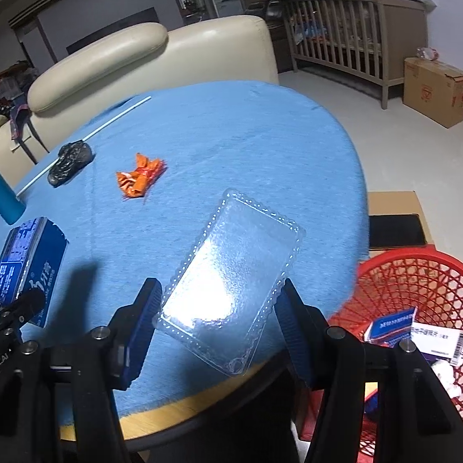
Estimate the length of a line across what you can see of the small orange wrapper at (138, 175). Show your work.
Physical size ≈ 7.1 cm
Endpoints: (122, 190), (157, 158)
Apparent size = sqrt((157 - 122)^2 + (190 - 158)^2) = 47 px
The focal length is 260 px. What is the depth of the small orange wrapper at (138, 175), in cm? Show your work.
Distance = focal length * physical size / apparent size = 260 * 7.1 / 47 = 39.3 cm
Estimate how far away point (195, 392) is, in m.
0.163
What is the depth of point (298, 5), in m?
1.617
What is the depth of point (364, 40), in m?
1.253
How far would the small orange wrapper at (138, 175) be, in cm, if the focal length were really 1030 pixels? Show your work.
Distance = focal length * physical size / apparent size = 1030 * 7.1 / 47 = 155.6 cm
